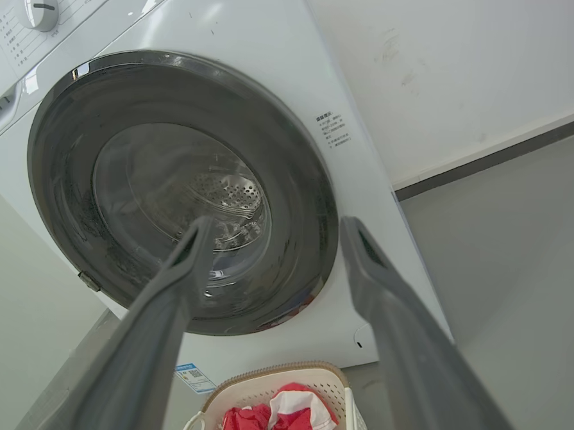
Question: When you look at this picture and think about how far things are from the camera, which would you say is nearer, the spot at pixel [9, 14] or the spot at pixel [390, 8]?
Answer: spot at pixel [9, 14]

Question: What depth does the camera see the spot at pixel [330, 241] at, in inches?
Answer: 17.5

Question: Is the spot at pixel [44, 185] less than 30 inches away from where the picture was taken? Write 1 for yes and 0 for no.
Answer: 1

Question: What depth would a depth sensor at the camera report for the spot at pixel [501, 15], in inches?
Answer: 32.3

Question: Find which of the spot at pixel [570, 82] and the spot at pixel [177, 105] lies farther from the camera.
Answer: spot at pixel [570, 82]

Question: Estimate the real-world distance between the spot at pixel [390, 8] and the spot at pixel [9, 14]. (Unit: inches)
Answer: 33.1

